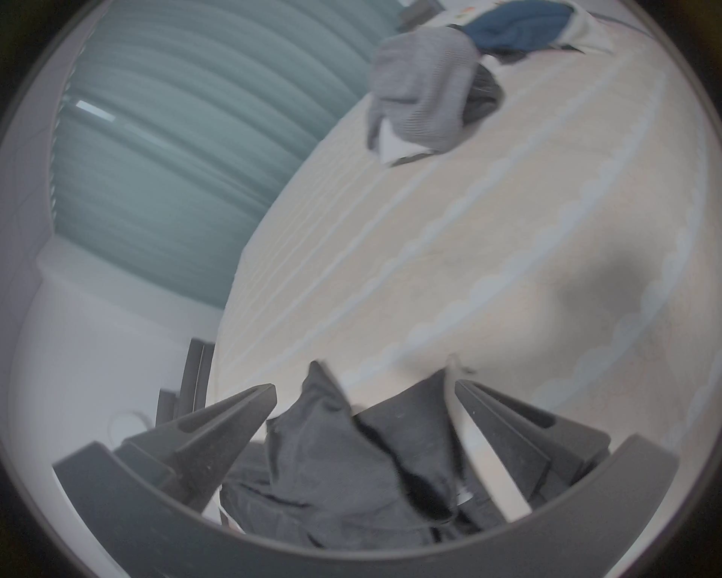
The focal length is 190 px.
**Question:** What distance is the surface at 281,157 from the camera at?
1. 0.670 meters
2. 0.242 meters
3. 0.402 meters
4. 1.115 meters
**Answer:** 4.

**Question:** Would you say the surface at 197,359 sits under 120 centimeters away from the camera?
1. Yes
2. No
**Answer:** 2.

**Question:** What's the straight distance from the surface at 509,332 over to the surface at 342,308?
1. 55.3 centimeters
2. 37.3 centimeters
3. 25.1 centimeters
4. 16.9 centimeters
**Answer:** 4.

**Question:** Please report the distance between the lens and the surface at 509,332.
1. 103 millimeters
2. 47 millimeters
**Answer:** 1.

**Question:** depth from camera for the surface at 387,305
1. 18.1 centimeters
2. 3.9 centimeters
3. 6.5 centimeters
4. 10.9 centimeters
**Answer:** 1.

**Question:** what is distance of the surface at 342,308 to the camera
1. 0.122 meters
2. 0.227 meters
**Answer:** 2.

